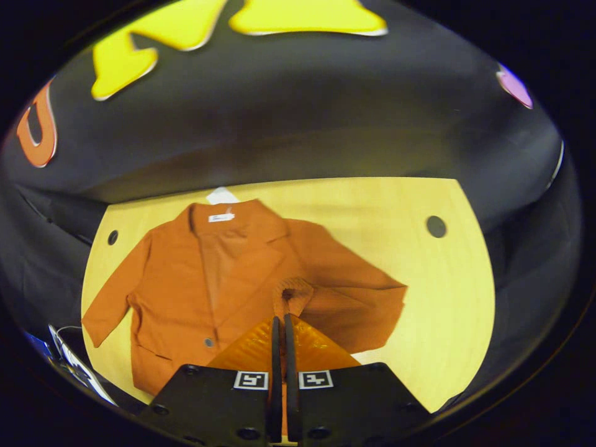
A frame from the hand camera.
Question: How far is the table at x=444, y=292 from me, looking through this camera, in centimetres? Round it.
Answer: 29cm

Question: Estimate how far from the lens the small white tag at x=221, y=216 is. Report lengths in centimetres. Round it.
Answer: 41cm

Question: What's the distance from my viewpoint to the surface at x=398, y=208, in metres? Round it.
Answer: 0.39m

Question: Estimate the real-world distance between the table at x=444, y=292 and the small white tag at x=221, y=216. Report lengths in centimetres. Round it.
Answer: 49cm

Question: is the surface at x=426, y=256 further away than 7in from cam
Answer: yes

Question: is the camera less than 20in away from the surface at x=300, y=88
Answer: yes

